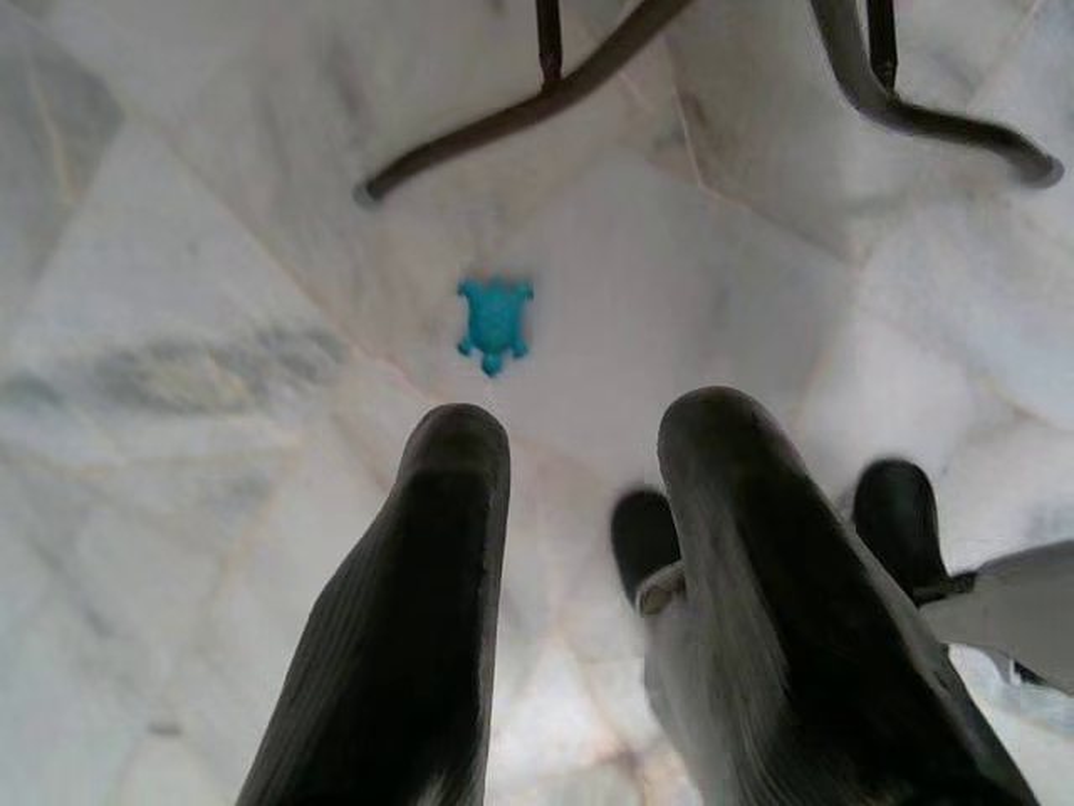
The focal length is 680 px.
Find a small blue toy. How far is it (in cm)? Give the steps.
Location: (495, 319)
Edges: (495, 276), (495, 376)
Apparent size = 376 - 276 = 100 px
True size ≈ 9.7 cm
Distance from the camera = focal length · true size / apparent size = 680 · 9.7 / 100 = 66.0 cm
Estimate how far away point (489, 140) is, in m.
0.542
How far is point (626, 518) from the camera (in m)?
0.637
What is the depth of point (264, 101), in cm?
67.7
